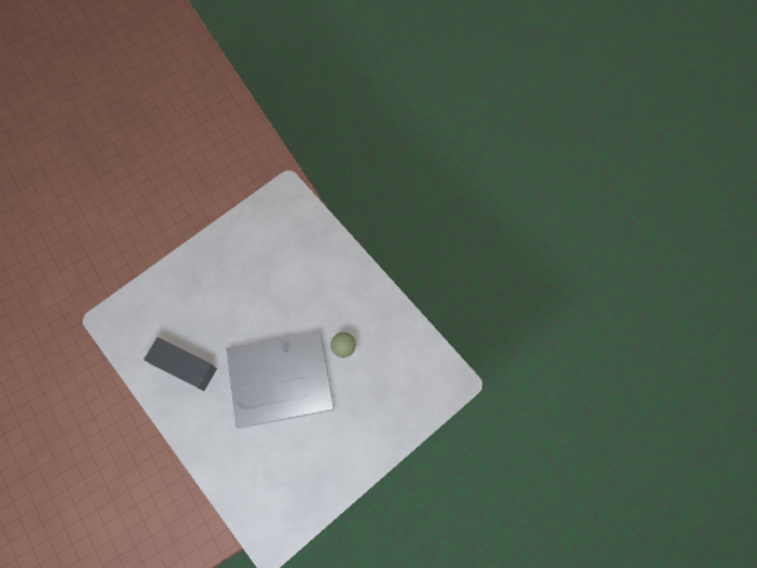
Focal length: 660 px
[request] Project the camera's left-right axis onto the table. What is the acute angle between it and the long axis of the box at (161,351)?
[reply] Roughly 26°
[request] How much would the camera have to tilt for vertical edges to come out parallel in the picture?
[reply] Roughly 70°
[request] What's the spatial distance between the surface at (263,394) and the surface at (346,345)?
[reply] Roughly 14.8 cm
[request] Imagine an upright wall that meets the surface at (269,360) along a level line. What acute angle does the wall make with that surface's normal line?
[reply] Roughly 0°
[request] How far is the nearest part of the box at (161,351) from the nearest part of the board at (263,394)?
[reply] Roughly 2.0 cm
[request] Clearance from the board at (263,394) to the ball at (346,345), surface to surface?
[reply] Roughly 1.2 cm
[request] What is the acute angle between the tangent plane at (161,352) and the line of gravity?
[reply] Roughly 90°
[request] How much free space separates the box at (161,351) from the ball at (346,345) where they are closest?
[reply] Roughly 18.0 cm
